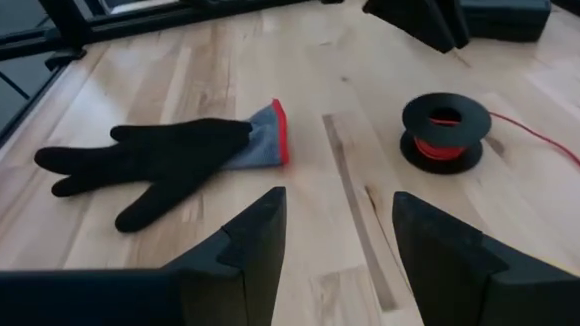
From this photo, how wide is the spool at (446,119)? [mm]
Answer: 55
